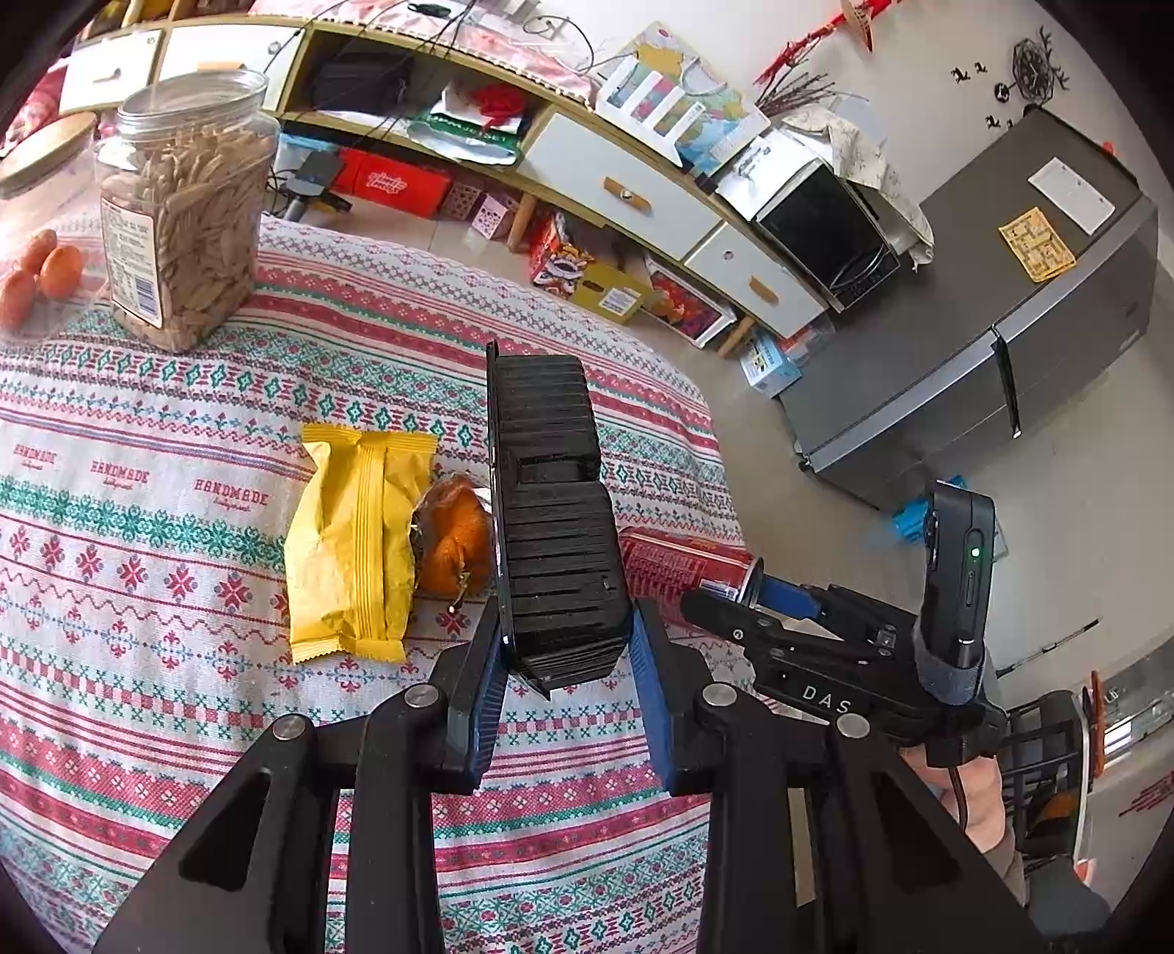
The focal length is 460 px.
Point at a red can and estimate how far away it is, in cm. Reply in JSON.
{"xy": [662, 564], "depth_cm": 22.7}
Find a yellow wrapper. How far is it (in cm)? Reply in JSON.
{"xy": [348, 551], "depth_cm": 18.4}
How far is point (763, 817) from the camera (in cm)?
4.4
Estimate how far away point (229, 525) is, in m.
0.175
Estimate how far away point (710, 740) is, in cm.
6.3
